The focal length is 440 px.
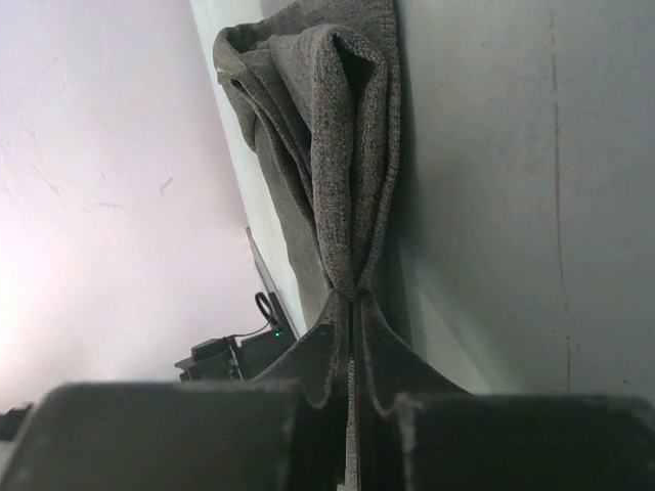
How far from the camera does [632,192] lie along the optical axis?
2.30 inches

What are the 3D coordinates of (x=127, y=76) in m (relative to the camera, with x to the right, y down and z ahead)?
(-0.304, -0.259, 0.691)

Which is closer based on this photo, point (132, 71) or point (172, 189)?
point (132, 71)

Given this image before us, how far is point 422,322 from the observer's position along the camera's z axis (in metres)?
0.15

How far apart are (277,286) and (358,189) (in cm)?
50.3

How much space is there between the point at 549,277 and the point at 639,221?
24 millimetres

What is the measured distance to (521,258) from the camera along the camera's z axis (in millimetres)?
86

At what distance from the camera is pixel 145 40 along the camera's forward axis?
0.68m

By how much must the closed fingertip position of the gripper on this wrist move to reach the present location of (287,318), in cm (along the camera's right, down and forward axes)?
(-6.4, 8.5, 46.9)

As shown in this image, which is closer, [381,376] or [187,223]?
[381,376]

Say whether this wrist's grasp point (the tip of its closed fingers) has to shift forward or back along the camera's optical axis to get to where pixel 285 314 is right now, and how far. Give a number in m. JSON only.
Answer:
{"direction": "forward", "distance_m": 0.474}

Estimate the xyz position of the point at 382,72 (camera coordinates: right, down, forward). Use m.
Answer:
(0.014, -0.045, 0.115)

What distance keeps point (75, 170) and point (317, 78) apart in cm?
72.7

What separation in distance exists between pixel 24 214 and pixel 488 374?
0.81 m

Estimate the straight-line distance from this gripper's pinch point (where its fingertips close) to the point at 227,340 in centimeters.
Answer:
47.9

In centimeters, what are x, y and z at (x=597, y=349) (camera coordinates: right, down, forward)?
(4.7, 1.8, 7.4)

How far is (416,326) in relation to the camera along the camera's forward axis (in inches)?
6.08

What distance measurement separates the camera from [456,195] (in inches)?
4.06

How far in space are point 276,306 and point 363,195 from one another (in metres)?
0.54

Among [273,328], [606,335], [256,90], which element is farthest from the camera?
[273,328]

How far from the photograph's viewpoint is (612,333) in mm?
69

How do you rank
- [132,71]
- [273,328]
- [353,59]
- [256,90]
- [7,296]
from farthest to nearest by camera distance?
[7,296] > [132,71] > [273,328] > [256,90] > [353,59]

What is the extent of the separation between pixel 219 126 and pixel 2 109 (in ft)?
0.99

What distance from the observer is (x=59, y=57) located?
0.66m

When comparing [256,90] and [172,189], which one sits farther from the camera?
[172,189]

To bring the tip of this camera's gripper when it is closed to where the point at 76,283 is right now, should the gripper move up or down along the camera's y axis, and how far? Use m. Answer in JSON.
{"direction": "down", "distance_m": 0.051}

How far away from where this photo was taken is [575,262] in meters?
0.07
